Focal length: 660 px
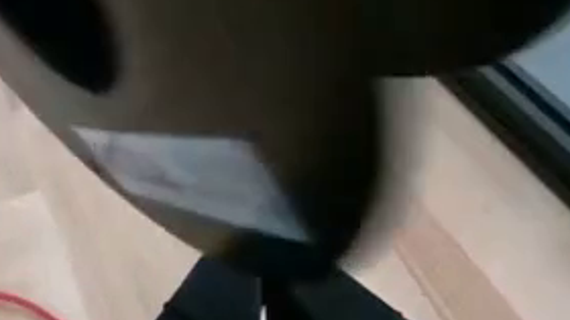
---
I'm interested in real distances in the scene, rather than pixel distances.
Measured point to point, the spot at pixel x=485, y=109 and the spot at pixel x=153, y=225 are 15cm apart.
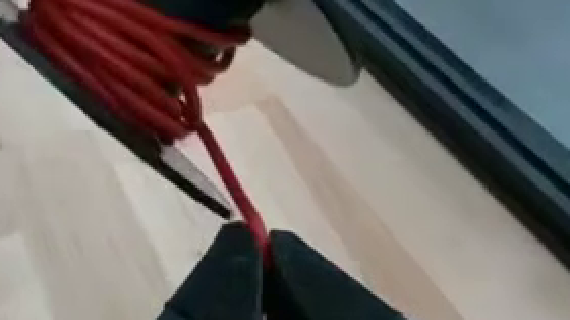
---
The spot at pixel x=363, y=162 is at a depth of 29cm.
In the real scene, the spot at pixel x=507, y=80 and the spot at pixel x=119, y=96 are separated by 165cm, point to point.
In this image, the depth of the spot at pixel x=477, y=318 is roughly 24cm.
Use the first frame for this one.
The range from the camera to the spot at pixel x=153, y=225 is 23cm.
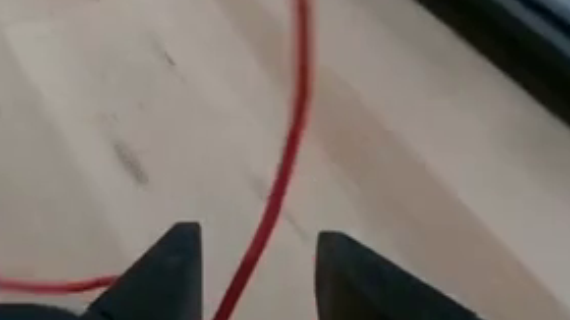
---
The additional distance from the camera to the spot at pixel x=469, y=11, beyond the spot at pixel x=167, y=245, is 14cm.
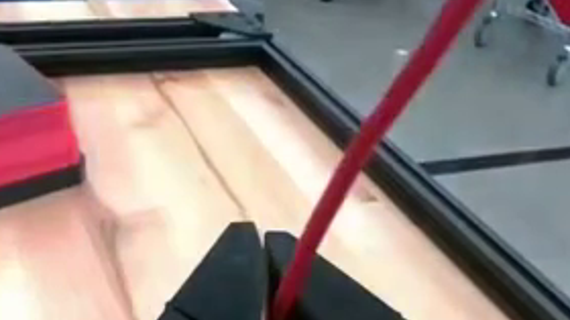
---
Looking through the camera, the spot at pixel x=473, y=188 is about 198cm away.
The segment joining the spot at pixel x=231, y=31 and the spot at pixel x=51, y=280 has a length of 33cm.
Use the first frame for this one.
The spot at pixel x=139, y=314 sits 21cm from the camera.
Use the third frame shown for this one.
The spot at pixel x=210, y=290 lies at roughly 16cm from the camera.
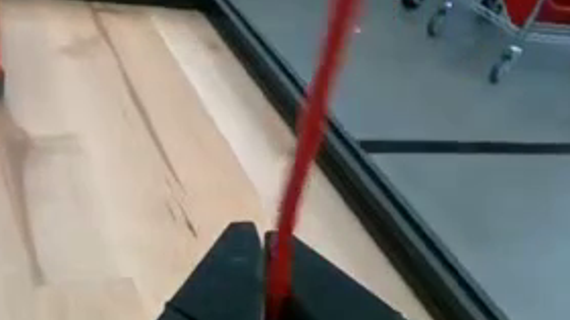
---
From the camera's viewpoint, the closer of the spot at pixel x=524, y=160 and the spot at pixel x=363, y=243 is the spot at pixel x=363, y=243.
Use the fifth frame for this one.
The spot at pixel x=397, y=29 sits 302cm from the camera.
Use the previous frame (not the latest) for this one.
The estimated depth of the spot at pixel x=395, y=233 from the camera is 40cm.
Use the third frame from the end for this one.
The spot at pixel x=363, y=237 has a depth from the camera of 18cm.
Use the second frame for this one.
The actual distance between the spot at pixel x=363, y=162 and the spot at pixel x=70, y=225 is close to 13cm.
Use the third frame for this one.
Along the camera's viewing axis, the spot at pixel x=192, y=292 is 8cm out.
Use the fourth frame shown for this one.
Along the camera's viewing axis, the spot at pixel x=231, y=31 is 59cm out.
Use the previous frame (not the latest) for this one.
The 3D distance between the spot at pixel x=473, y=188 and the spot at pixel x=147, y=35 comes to 157cm.
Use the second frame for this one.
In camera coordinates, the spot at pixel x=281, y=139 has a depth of 30cm.
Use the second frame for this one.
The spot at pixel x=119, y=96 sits 10cm from the camera.
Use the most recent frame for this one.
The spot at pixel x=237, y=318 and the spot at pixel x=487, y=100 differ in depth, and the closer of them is the spot at pixel x=237, y=318.
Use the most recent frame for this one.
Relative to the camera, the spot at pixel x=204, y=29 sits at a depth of 53cm.
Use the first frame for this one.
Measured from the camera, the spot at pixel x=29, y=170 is 24cm away.
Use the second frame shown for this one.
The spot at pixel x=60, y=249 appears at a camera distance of 24cm.
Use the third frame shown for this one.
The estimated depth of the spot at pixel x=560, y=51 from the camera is 21cm.
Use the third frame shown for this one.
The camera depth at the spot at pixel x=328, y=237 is 11cm.
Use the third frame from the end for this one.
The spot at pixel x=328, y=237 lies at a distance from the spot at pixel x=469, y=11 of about 15cm.
